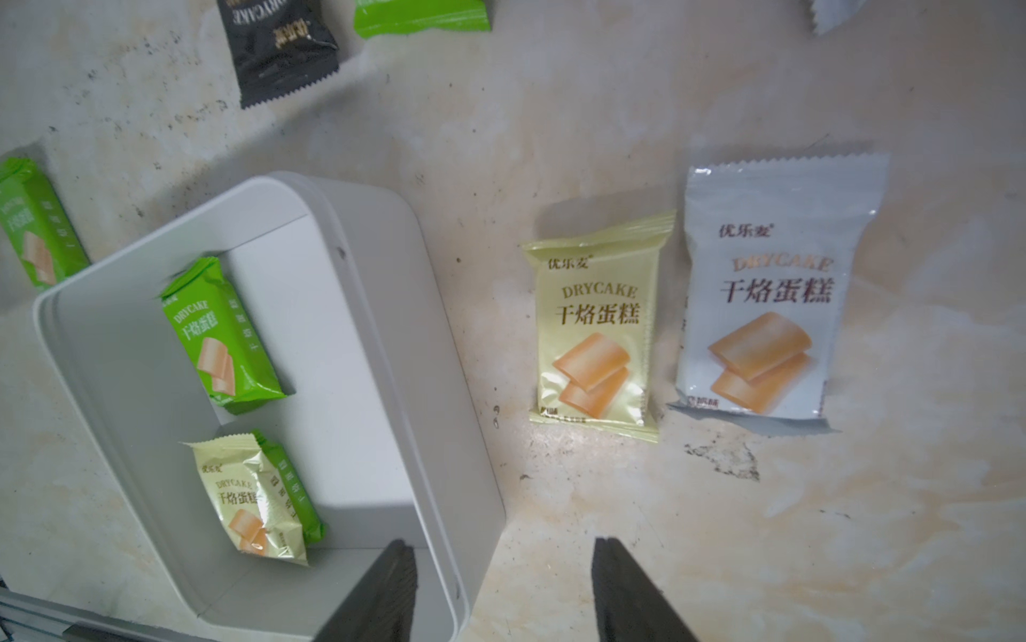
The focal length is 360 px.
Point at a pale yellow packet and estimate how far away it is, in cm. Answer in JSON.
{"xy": [243, 484], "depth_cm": 19.7}
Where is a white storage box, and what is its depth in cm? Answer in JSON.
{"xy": [358, 409], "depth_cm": 19.9}
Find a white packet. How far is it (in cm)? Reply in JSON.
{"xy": [775, 217], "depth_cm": 11.5}
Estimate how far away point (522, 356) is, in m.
0.17
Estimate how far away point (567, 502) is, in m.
0.18
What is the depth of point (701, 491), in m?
0.16
